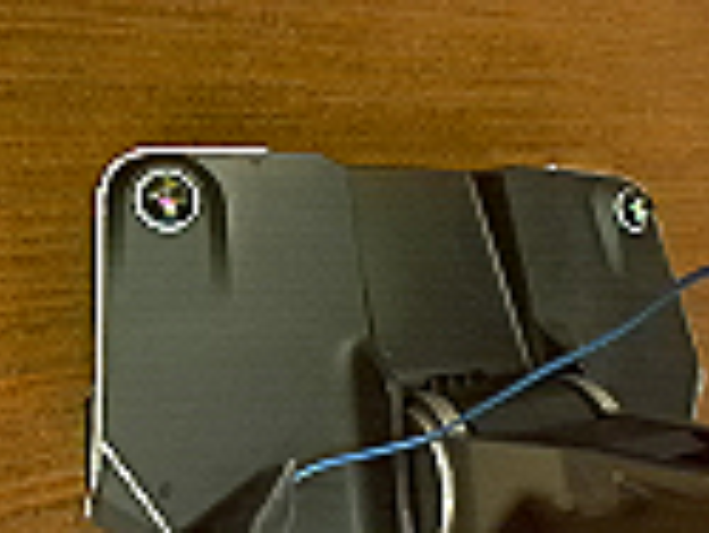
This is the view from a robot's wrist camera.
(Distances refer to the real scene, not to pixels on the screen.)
The vector from point (377, 25) to point (309, 292) has a length of 60 cm.
In this image, the depth of point (371, 138) is roughly 71 cm.
Point (626, 473) and point (371, 138) sit about 54 cm from each other.
Relative to the camera, point (309, 292) sits at a depth of 47 cm.
Looking through the camera, point (626, 473) is about 26 cm away.
